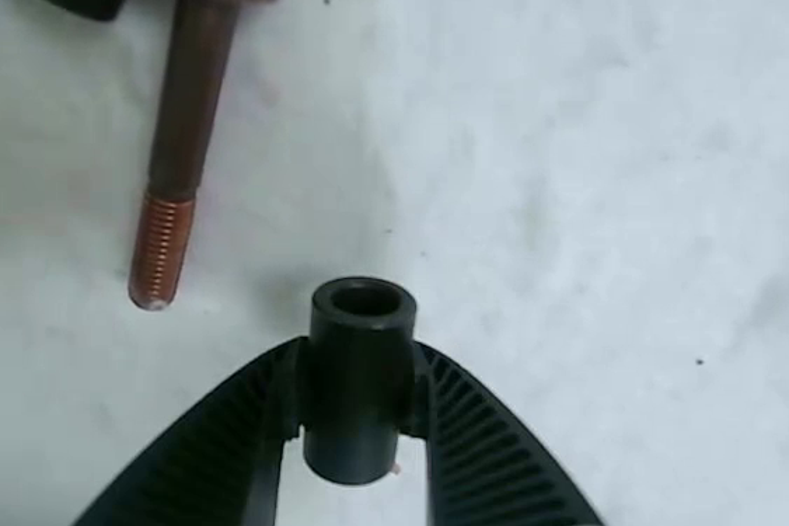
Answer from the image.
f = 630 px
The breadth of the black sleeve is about 2.0 cm.
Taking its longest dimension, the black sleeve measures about 4.2 cm.
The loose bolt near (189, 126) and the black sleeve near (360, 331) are 4.8 cm apart.
